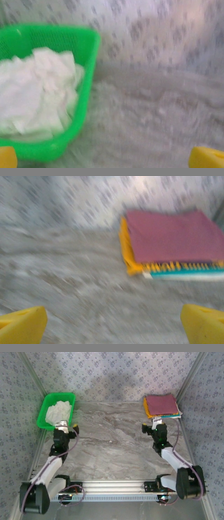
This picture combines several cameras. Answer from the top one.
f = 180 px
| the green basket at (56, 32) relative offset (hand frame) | 12.1 cm left / 1.0 cm up / 42.6 cm forward |
